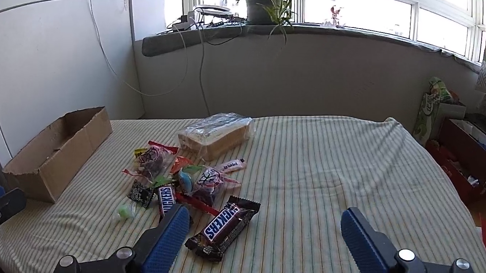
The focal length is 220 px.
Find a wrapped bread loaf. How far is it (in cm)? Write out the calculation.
Location: (214, 135)
Opposite edges: (187, 149), (245, 117)
Size in the image = sqrt((245 - 187)^2 + (149 - 117)^2) = 66 px
Actual size ≈ 10.9 cm
Depth = focal length * actual size / size in the image = 220 * 10.9 / 66 = 36.3 cm
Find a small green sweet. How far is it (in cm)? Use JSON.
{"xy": [124, 211], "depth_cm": 22.4}
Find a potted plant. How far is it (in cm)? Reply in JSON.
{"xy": [265, 2], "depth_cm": 64.1}
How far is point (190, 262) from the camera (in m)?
0.186
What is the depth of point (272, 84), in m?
0.760
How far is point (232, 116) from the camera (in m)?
0.385
